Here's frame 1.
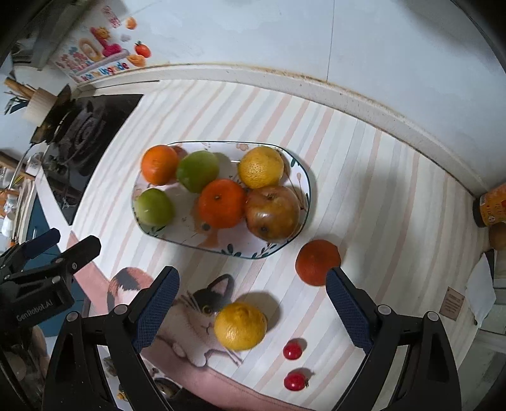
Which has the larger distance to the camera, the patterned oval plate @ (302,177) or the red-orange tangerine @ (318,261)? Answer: the patterned oval plate
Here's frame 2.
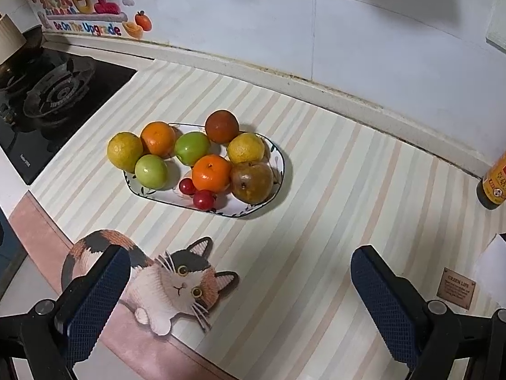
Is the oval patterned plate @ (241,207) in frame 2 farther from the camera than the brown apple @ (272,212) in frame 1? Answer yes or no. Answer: yes
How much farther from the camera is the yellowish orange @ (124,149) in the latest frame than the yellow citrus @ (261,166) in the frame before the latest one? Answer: 201 millimeters
